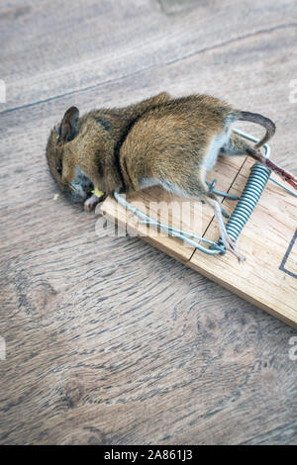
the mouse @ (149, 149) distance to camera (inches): 6.7
